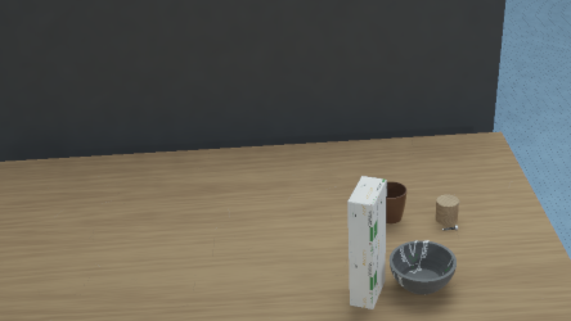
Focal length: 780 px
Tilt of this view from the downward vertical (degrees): 60 deg
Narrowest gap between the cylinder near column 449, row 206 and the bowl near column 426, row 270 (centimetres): 10.1 cm
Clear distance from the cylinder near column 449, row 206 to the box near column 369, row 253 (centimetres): 16.3 cm
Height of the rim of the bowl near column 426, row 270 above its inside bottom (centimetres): 3.5 cm
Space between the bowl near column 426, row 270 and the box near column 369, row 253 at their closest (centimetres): 0.5 cm
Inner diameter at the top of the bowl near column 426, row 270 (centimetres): 8.3 cm
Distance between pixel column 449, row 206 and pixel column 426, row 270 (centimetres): 12.9 cm
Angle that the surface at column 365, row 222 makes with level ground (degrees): 90 deg
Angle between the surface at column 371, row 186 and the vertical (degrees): 90 deg
